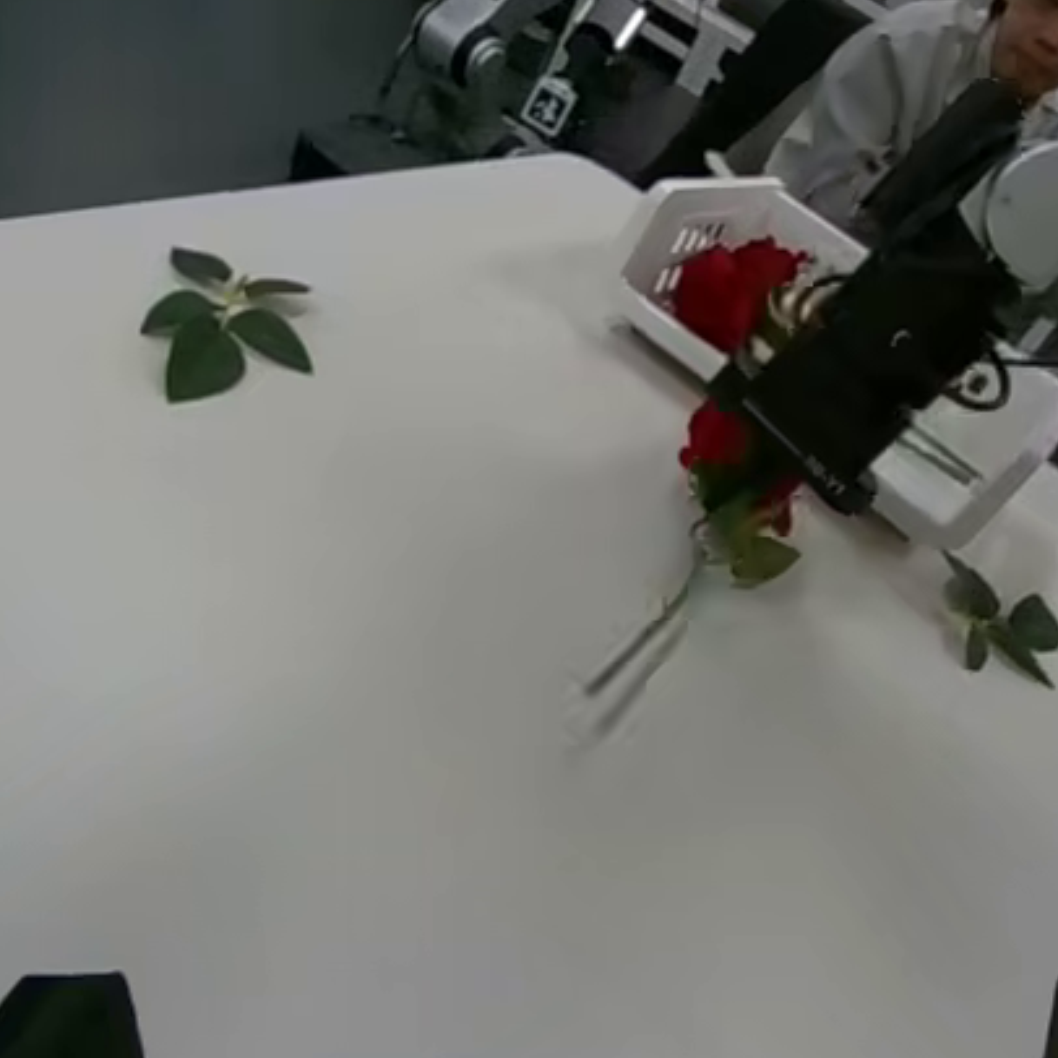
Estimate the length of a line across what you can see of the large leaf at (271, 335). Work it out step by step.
True size ≈ 5.0 cm
Endpoints: (239, 315), (312, 361)
Size in the image = √((312 − 239)² + (361 − 315)²) = 86 px
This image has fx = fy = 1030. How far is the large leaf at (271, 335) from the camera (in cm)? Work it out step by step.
Depth = focal length × true size / size in the image = 1030 × 5.0 / 86 = 59.9 cm
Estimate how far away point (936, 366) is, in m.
0.563
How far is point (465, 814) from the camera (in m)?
0.415
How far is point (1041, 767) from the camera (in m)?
0.633
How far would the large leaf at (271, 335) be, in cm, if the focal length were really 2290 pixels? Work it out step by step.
Depth = focal length × true size / size in the image = 2290 × 5.0 / 86 = 133.1 cm
